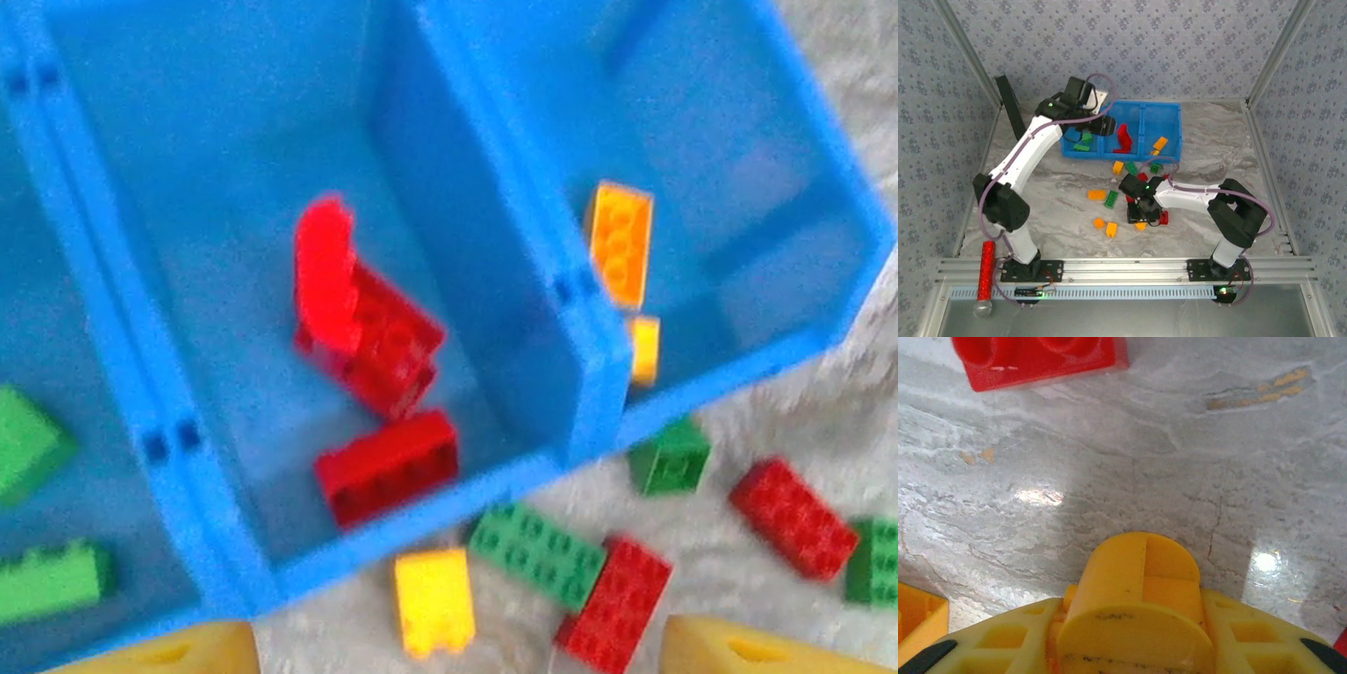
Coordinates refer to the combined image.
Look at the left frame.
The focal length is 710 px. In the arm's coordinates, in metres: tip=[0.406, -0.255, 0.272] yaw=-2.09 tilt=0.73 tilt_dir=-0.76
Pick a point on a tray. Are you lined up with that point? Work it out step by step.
Tray: pixel (167, 436)
Going straight down, the gripper lands at: (342, 601)
Error right in the image ≈ -0.064 m
Error up in the image ≈ 0.053 m
Image right, in the arm's axes = (cos(yaw), sin(yaw)) = (cos(-2.09), sin(-2.09)) = (-0.496, -0.868)
Image up, in the arm's axes = (-sin(yaw), cos(yaw)) = (0.868, -0.496)
Move = error right · image right + error up · image up = -0.064 · (-0.496, -0.868) + 0.053 · (0.868, -0.496) = (0.078, 0.029) m
Goal = tip + move = (0.406, -0.255) + (0.078, 0.029) = (0.484, -0.226) m
Distance to move = √(0.078² + 0.029²) = 0.083 m
Lined up (within 0.02 m)? 0.083 ≥ 0.02, so no
